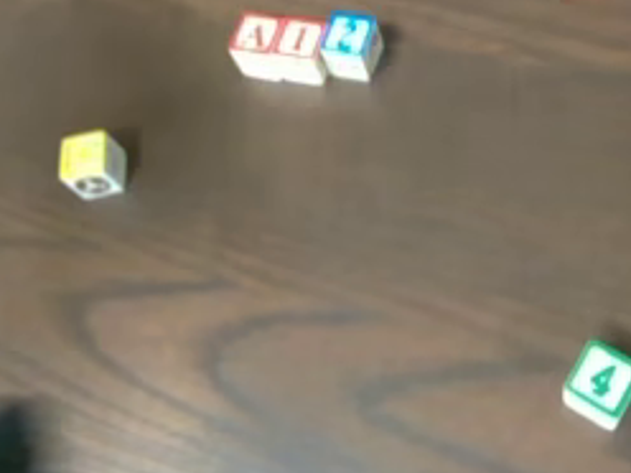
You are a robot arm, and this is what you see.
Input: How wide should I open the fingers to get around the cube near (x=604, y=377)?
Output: 2.9 centimetres
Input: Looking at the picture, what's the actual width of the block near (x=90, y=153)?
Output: 3.8 centimetres
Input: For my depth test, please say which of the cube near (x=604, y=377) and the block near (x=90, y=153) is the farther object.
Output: the block
